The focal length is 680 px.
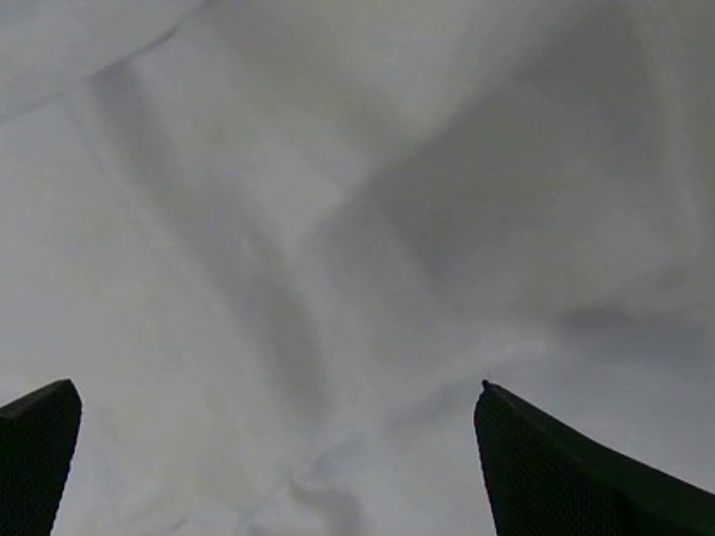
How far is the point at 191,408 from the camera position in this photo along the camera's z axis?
24.2 cm

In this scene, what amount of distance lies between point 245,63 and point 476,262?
0.266ft

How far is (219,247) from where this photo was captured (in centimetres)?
21.0

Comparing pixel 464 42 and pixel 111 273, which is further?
pixel 111 273

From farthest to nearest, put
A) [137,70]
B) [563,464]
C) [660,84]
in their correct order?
[137,70], [660,84], [563,464]

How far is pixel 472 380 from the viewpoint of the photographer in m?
0.19

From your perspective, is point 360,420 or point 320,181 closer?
point 320,181

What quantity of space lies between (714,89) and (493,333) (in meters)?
0.08

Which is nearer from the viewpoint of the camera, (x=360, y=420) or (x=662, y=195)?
(x=662, y=195)

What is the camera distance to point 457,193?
0.18 m

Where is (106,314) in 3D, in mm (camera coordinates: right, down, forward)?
(-91, 17, 241)

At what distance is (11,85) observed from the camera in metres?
0.22

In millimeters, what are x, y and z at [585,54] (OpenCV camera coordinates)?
(49, -46, 154)

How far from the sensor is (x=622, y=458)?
0.10 m

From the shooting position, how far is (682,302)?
16.5 cm

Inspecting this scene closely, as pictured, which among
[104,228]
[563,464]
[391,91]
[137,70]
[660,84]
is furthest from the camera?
[104,228]

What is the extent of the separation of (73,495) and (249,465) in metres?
0.11

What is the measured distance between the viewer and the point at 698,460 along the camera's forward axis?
0.18 meters

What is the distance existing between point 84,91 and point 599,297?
0.16 metres

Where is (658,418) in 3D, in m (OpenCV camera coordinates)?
(0.077, 0.039, 0.178)

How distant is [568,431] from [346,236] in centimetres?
9.2

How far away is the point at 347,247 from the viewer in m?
0.19

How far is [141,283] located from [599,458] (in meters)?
0.17
